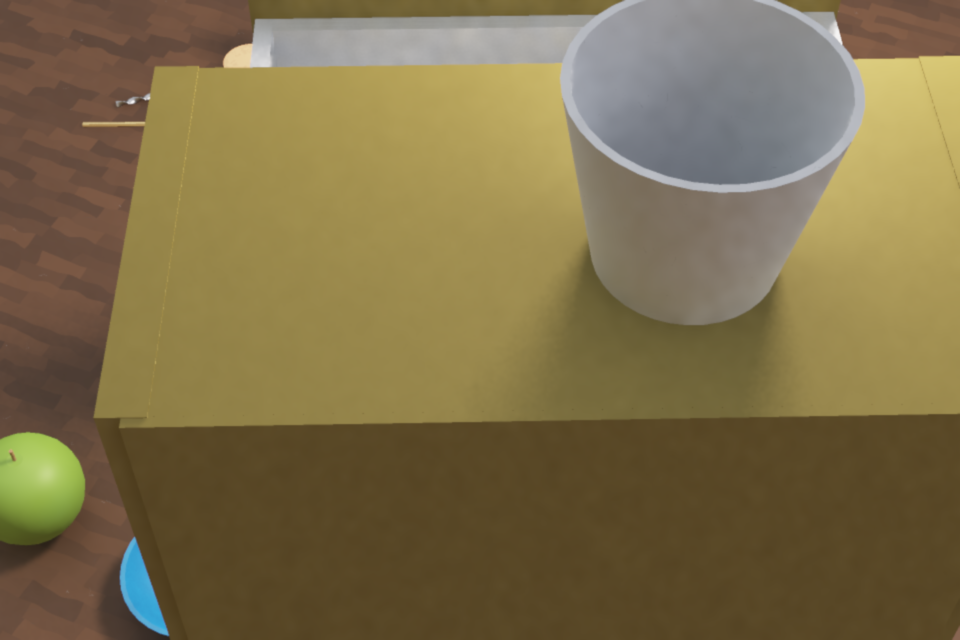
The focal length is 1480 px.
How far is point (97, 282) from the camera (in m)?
1.131
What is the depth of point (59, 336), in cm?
109.8
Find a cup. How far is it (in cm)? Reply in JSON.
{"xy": [707, 127], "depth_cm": 50.4}
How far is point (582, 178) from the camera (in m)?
0.457
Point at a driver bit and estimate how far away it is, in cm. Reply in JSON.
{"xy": [115, 124], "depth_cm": 123.7}
